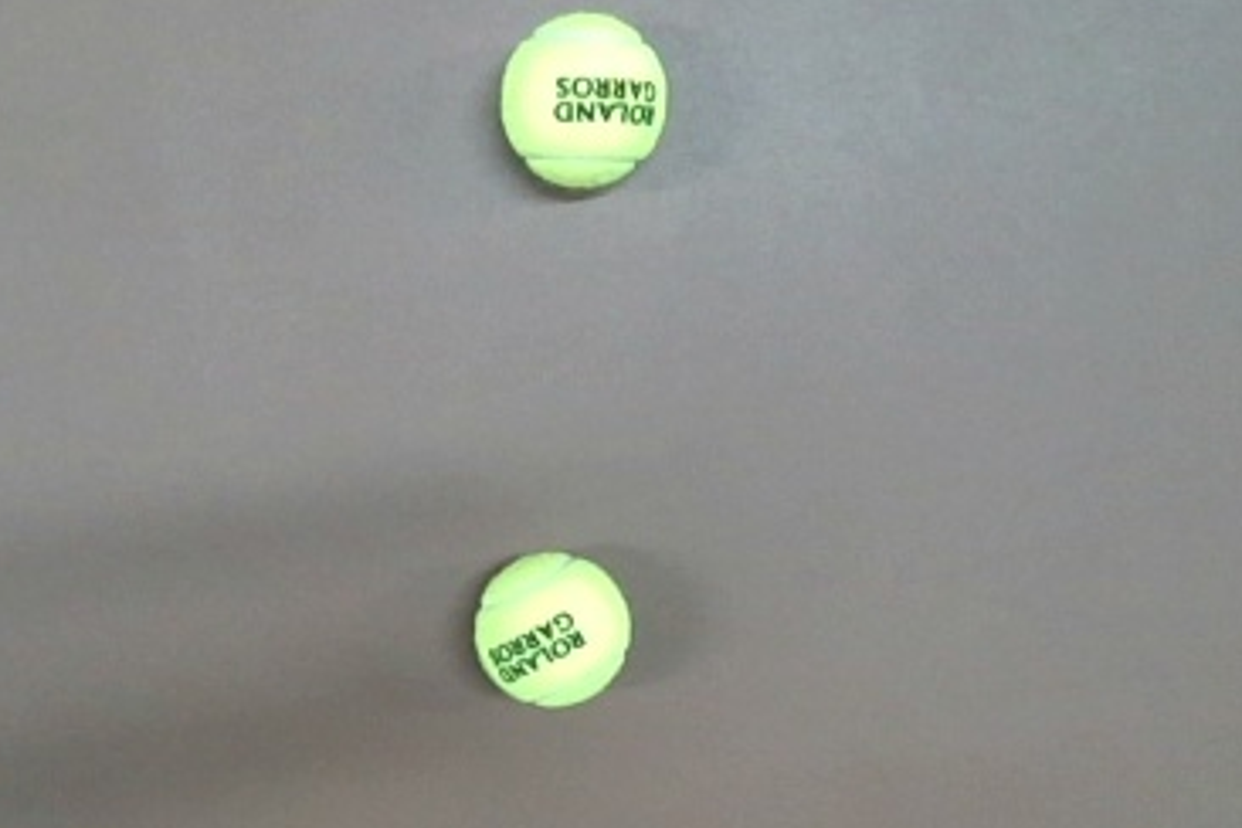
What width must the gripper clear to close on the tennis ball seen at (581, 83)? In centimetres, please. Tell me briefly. Side to side, the width of the tennis ball seen at (581, 83) is about 6.4 centimetres.
